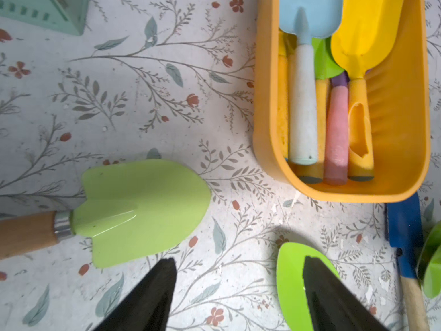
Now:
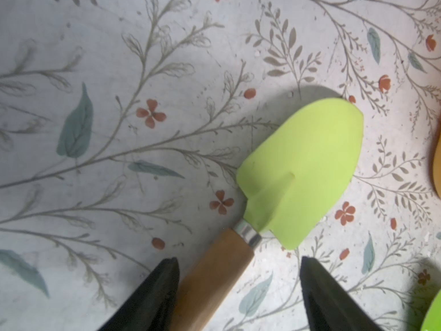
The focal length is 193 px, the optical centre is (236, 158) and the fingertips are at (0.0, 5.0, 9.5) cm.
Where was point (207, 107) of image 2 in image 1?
[26, 156]
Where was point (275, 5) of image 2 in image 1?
[74, 68]
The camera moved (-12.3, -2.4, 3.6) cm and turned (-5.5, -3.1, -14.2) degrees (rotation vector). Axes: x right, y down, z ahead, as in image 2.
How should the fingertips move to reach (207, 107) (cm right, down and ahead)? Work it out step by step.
Match in image 1: (26, 156)
Lens distortion: small
Corrected for the turn = (26, 156) rotated by (5.5, 3.1, 14.2) degrees = (53, 90)
Disparity in x = 53 - 207 = -154 px
Pixels from centre = 53 - 236 = -183 px
Depth = (focal length * move right - pixels from centre * move ahead) / disparity = (193 * (-12.3) - (-183) * 3.6) / (-154) = (-2373.9 - (-658.8)) / (-154) = -1715.1 / (-154) = 11.1 cm
Right of the camera = (x - centre x) * depth / focal length = (207 - 236) * 11.1 / 193 = -1.7 cm
Down from the camera = (y - centre y) * depth / focal length = (107 - 158) * 11.1 / 193 = -2.9 cm
Offset = (right, down, depth) - fingertips = (-1.7, -2.9, 11.1) - (0.0, 5.0, 9.5) = (-1.7, -7.9, 1.6) cm
If I closed now, would that point be between the fingertips? no
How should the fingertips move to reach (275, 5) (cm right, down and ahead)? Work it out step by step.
Match in image 1: (74, 68)
Lens distortion: small
Corrected for the turn = (74, 68) rotated by (5.5, 3.1, 14.2) degrees = (111, 11)
Disparity in x = 111 - 275 = -164 px
Pixels from centre = 111 - 236 = -125 px
Depth = (focal length * move right - pixels from centre * move ahead) / disparity = (193 * (-12.3) - (-125) * 3.6) / (-164) = (-2373.9 - (-450)) / (-164) = -1923.9 / (-164) = 11.7 cm
Right of the camera ~ 2.4 cm
Down from the camera ~ -8.8 cm
Offset = (right, down, depth) - fingertips = (2.4, -8.8, 11.7) - (0.0, 5.0, 9.5) = (2.4, -13.8, 2.2) cm
If I closed now, would that point be between the fingertips? no
